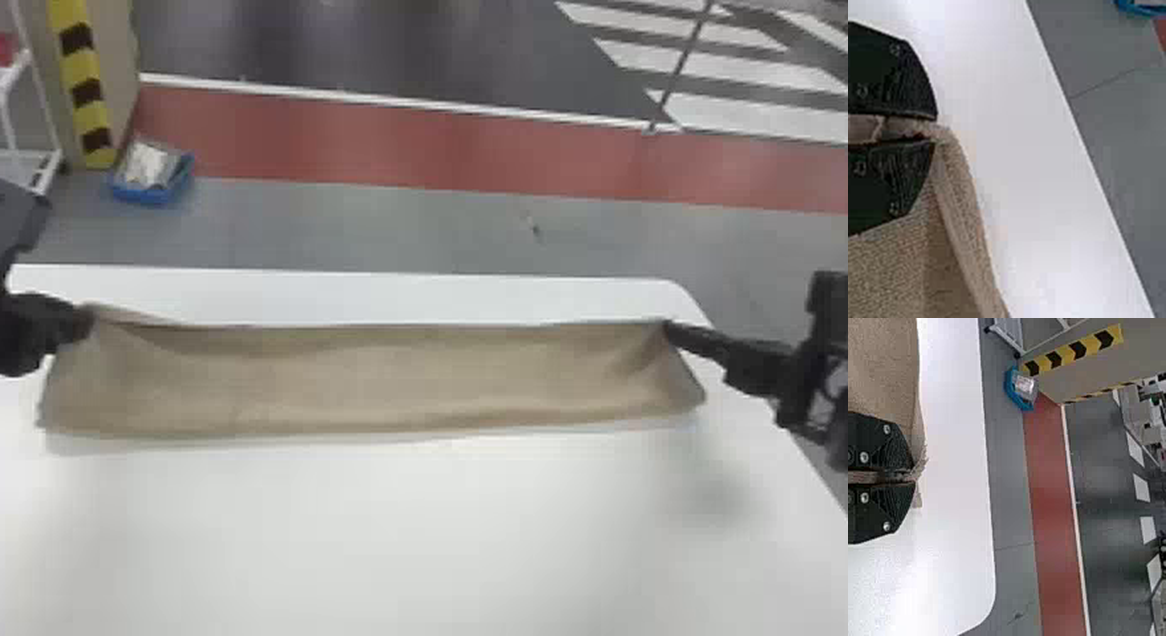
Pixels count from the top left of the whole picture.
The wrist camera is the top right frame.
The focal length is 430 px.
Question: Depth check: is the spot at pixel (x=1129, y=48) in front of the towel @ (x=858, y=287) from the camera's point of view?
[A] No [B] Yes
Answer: [A]

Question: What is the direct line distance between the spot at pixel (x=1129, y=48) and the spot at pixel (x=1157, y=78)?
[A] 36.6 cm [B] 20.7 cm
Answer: [B]

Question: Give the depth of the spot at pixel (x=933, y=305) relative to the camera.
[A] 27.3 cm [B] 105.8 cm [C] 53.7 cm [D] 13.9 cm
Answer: [A]

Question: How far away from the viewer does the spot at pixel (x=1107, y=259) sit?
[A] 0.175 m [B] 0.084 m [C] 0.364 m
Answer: [C]

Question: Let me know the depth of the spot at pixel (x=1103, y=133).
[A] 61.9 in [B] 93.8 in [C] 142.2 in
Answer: [A]

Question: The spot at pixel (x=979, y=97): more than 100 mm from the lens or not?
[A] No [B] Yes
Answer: [B]

